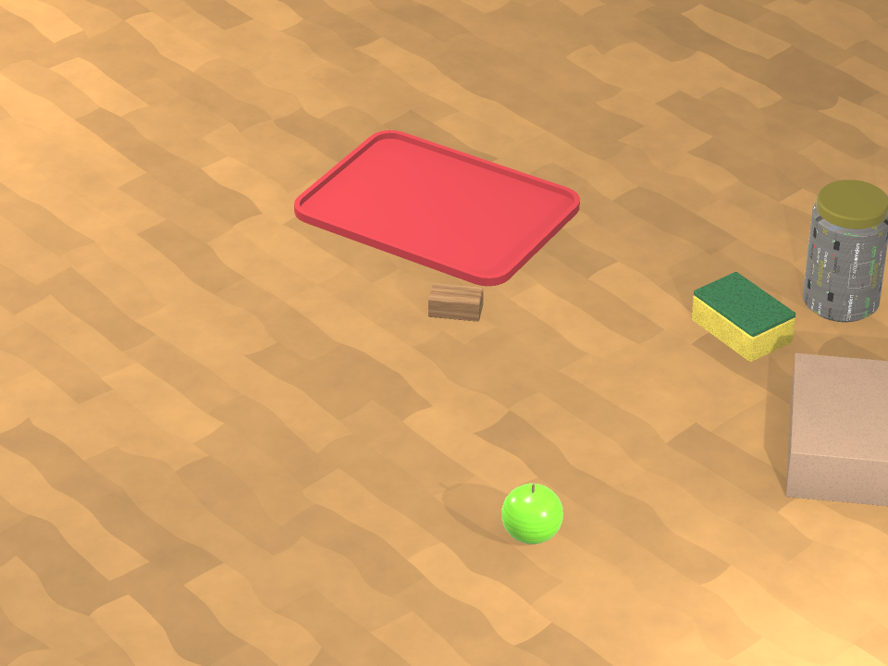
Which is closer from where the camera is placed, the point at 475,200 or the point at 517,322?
the point at 517,322

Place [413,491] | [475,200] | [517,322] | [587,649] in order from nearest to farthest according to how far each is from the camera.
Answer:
[587,649] → [413,491] → [517,322] → [475,200]

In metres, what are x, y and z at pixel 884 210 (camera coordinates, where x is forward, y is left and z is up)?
(2.765, -0.479, 0.133)

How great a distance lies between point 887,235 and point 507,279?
1.412 ft

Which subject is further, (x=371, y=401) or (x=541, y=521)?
(x=371, y=401)

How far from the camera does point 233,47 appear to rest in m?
3.31

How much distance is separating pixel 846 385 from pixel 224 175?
0.84 m

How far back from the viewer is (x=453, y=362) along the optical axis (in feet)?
9.10

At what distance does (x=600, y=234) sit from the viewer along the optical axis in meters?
2.97

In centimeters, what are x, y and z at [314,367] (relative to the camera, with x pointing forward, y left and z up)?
(276.4, 14.0, -3.8)

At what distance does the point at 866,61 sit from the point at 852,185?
0.54m

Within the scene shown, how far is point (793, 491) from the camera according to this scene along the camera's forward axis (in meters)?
2.59

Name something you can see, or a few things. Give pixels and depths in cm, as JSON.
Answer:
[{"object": "tray", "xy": [437, 207], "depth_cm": 301.0}, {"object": "jar", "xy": [846, 251], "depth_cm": 277.3}]

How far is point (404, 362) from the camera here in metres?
2.77

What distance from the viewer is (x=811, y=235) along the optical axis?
9.199 ft

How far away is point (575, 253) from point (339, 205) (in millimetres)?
291

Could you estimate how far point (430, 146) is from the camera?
310.7 cm

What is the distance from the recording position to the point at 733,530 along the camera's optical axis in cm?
255.3
